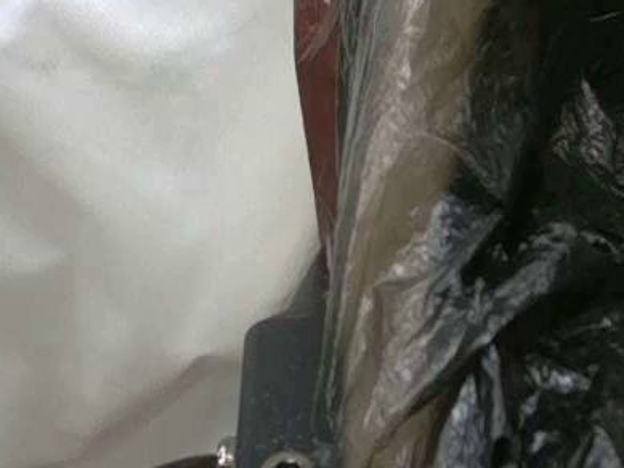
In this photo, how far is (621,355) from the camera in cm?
9.4

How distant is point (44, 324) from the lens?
307 millimetres

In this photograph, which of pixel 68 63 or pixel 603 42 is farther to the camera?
pixel 68 63

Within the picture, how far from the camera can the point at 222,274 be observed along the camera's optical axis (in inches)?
12.61

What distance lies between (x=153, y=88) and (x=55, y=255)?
0.203 ft

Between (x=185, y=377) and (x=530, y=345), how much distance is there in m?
0.27

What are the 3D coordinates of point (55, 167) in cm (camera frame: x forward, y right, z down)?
(27.5, -9.1, -1.8)

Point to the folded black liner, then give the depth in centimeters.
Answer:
(488, 212), 9.2 centimeters

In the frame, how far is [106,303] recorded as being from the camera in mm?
311

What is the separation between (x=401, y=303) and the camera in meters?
0.09

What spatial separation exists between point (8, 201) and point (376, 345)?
0.22m

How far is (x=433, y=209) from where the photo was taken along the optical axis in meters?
0.09

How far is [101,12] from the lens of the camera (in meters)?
0.26

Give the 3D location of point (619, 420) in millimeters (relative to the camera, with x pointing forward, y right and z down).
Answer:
(91, 35, 16)

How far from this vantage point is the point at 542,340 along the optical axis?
0.09 m

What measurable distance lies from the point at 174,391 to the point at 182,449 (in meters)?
0.05
